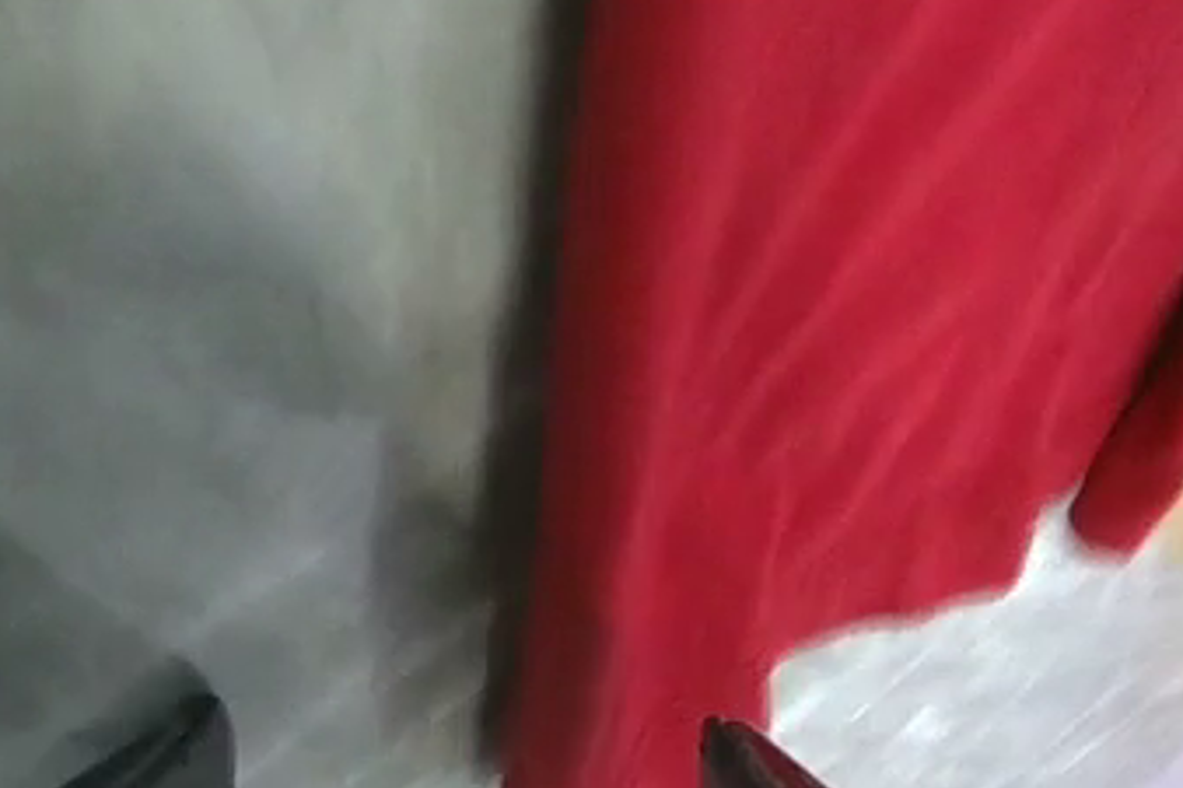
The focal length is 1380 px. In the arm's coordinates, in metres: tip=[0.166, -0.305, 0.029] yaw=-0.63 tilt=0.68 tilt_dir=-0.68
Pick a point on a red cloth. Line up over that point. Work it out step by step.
Red cloth: pixel (1062, 99)
Going straight down, the gripper lands at: (363, 631)
Gap right in the image: about 0.092 m
Gap up in the image: about 0.039 m
Image right, in the arm's axes = (cos(yaw), sin(yaw)) = (cos(-0.63), sin(-0.63)) = (0.808, -0.589)
Image up, in the arm's axes = (-sin(yaw), cos(yaw)) = (0.589, 0.808)
Move = gap right * image right + gap up * image up = 0.092 * (0.808, -0.589) + 0.039 * (0.589, 0.808) = (0.097, -0.023) m
Target = tip + move = (0.166, -0.305) + (0.097, -0.023) = (0.263, -0.328) m
Length of the move = sqrt(0.097^2 + (-0.023)^2) = 0.100 m
Lined up to begin with (within 0.02 m)? 0.100 >= 0.02, so no
